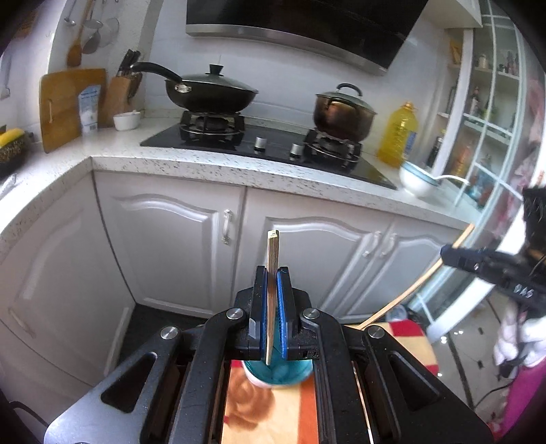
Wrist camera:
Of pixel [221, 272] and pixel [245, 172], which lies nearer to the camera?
pixel [245, 172]
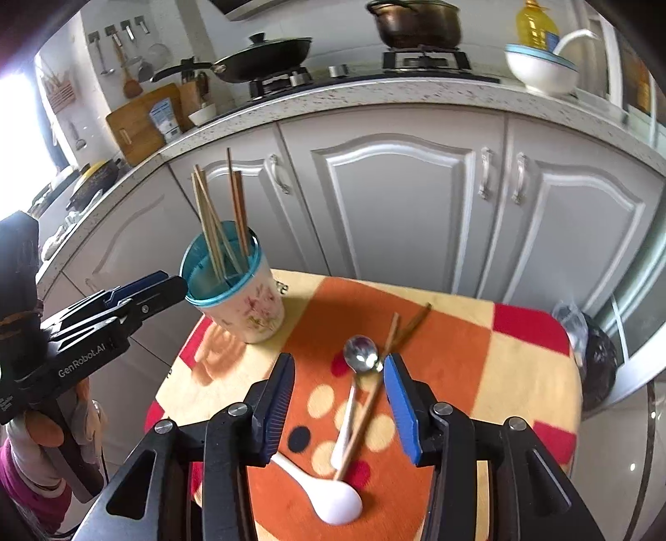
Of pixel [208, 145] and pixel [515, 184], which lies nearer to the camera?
pixel [515, 184]
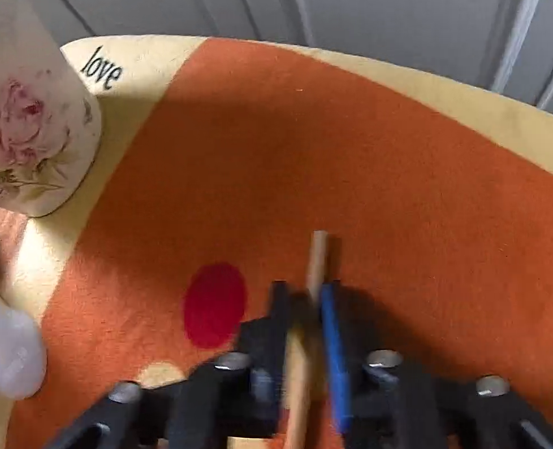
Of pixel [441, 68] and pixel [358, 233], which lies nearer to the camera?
pixel [358, 233]
